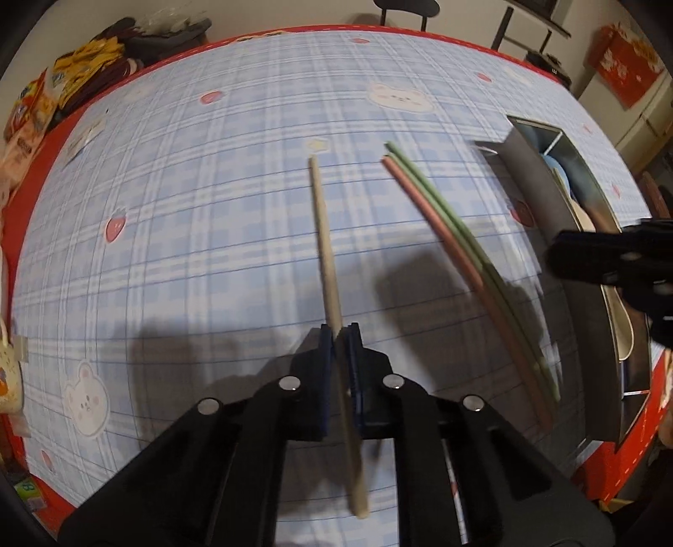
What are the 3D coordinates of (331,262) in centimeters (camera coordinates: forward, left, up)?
(14.3, 0.3, 0.4)

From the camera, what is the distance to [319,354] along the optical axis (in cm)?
9.6

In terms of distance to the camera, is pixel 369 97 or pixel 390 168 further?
pixel 369 97

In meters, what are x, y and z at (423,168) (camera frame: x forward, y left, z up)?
(0.171, -0.063, 0.073)

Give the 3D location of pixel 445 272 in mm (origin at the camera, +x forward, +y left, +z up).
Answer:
(144, -64, -1)

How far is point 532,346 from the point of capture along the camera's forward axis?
0.126 metres

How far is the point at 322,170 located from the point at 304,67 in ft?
0.550

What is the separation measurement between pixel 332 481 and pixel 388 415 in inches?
3.08

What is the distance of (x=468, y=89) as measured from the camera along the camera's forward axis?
226 millimetres

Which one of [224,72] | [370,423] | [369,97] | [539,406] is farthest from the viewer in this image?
[224,72]

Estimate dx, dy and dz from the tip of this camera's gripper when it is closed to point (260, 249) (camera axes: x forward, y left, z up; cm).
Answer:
(1.5, 4.4, 4.6)

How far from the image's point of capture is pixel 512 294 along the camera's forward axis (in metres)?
0.141

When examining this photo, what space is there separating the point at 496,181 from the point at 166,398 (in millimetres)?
278

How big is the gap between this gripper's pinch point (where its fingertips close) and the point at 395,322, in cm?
3.3

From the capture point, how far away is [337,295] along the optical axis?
0.451ft

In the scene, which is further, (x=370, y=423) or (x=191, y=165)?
(x=191, y=165)

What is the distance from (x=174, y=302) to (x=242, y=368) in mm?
58

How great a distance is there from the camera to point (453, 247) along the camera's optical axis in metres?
0.147

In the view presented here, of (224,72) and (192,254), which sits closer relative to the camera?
(192,254)

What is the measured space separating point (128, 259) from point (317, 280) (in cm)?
13.8

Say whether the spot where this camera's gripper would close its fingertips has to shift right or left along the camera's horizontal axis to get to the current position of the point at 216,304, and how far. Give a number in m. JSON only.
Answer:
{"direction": "left", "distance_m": 0.067}

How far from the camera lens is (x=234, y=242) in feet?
0.480

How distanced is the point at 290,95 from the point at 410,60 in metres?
0.179

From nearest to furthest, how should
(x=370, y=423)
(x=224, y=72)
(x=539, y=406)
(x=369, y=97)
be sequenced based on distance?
(x=370, y=423) → (x=539, y=406) → (x=369, y=97) → (x=224, y=72)

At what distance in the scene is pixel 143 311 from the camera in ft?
0.423

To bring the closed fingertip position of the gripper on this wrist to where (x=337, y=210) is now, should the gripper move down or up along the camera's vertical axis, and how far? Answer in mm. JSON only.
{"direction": "up", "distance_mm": 71}

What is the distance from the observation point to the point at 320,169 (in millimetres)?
167
